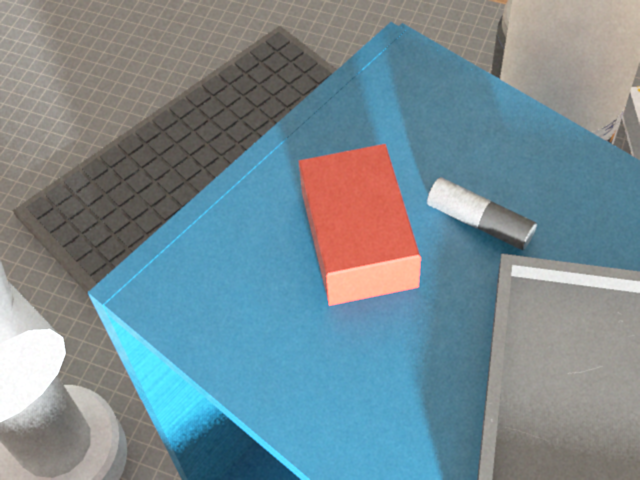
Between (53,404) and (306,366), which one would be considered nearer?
(306,366)

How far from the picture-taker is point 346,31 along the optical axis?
0.94m

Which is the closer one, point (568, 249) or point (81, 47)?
point (568, 249)

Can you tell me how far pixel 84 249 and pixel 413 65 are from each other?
382 mm

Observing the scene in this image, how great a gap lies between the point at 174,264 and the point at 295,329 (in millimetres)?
67

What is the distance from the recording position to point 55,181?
843mm

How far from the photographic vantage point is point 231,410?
0.42m

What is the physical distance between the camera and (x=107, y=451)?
68.8 centimetres

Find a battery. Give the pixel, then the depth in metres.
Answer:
(481, 213), 0.452 metres

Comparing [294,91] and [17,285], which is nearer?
[17,285]

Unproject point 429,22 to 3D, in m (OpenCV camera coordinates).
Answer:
(0.104, -0.207, 0.941)

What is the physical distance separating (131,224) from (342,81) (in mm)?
346

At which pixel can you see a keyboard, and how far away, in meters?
(169, 157), 0.847 meters

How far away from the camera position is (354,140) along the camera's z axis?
19.49 inches

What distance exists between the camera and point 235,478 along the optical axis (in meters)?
0.70

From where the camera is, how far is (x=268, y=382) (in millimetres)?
426

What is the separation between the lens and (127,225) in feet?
2.67

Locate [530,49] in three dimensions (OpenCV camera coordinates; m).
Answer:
(0.132, -0.120, 0.620)

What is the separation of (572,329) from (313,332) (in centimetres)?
11.3
